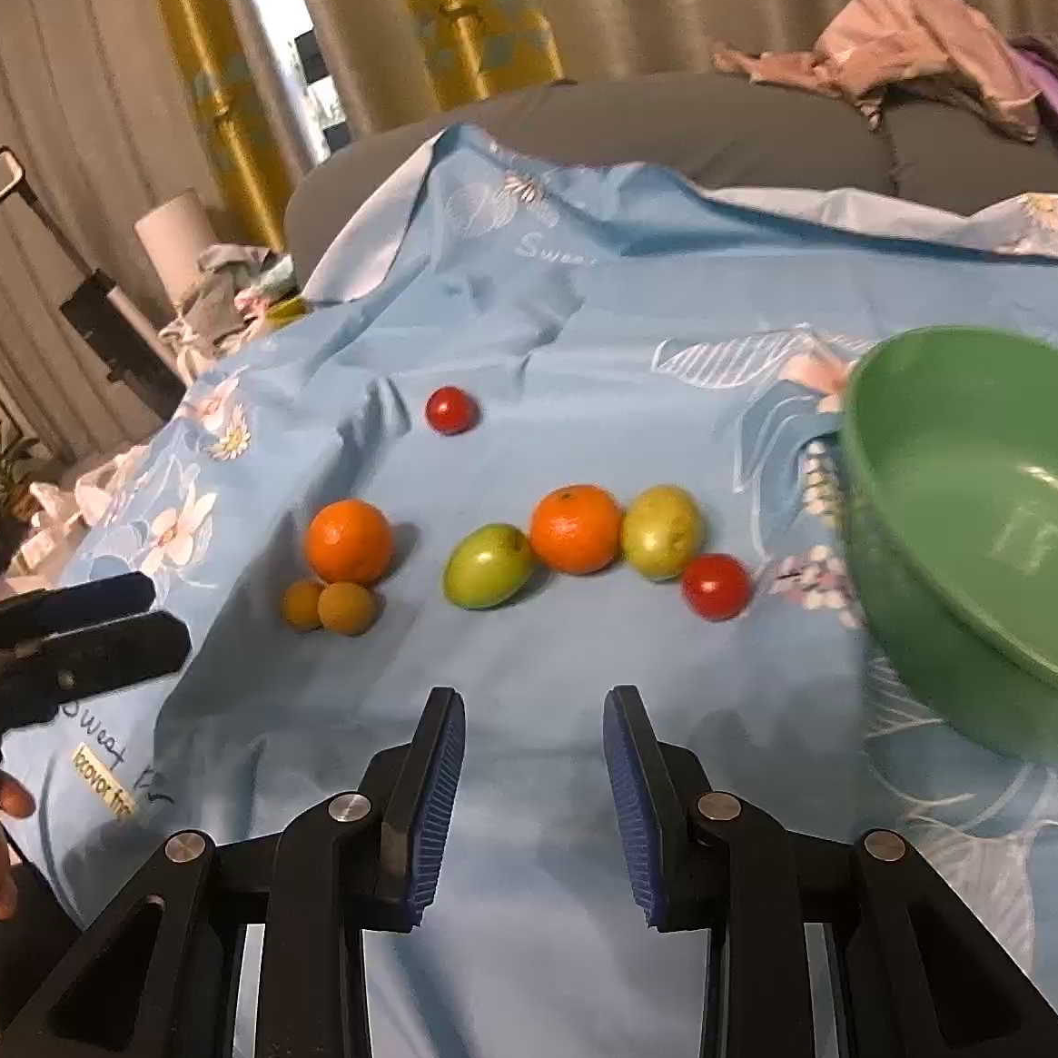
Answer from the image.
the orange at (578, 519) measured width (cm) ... 3.9
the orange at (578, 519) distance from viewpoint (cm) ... 23.8
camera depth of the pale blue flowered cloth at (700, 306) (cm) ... 40.3
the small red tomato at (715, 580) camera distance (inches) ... 8.4
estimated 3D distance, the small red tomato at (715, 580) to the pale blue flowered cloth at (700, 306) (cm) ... 29.1
